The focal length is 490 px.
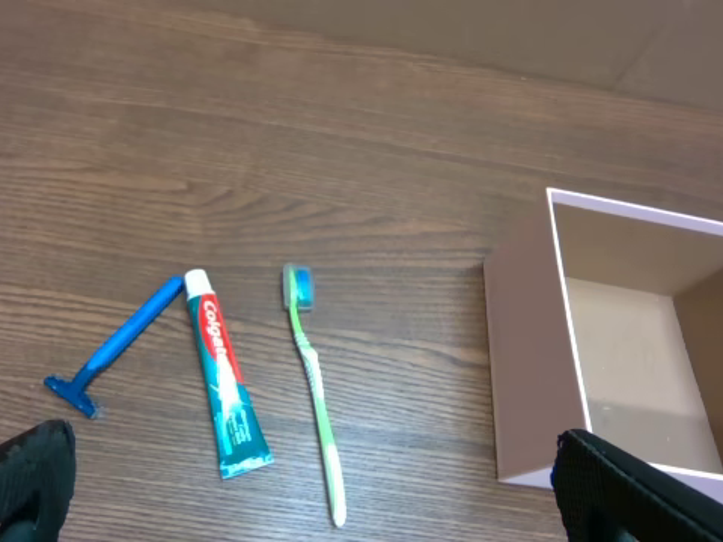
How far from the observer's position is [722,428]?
40.3 cm

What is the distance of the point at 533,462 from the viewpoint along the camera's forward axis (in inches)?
12.15

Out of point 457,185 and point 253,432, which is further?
point 457,185

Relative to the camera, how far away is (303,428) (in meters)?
0.333

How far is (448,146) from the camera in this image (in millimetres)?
513

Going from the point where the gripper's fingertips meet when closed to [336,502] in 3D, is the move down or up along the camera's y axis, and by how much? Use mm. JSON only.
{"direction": "down", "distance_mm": 113}

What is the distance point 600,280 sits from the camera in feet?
1.501

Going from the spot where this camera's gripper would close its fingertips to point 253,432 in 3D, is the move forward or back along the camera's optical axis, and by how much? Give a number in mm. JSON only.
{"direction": "forward", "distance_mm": 219}

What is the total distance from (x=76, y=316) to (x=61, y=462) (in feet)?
0.943

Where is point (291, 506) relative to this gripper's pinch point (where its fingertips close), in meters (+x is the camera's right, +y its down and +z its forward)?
(-0.035, 0.116, 0.212)

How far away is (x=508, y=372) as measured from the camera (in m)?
0.361

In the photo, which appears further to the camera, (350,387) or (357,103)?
(357,103)

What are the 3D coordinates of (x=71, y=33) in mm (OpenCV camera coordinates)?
(-297, -243, 473)

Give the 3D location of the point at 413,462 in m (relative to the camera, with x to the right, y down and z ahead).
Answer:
(0.035, 0.132, 0.340)

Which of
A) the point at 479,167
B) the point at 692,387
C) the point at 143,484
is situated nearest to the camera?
the point at 143,484

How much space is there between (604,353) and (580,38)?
0.363m

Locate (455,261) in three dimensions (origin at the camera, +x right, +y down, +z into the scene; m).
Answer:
(0.081, -0.009, 0.439)

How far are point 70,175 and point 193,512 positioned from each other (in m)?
0.287

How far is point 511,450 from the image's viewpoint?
336 millimetres

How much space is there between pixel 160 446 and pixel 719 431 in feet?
1.378

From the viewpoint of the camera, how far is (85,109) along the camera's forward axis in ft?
1.404

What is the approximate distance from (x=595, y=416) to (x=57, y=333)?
40.4 cm

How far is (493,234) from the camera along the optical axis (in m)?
0.466

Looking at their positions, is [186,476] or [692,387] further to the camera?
[692,387]

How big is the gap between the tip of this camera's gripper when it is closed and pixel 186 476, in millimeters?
248

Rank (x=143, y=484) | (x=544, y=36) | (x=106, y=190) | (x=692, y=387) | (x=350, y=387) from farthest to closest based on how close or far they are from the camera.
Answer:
(x=544, y=36), (x=692, y=387), (x=106, y=190), (x=350, y=387), (x=143, y=484)

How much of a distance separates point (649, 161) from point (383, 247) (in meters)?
0.354
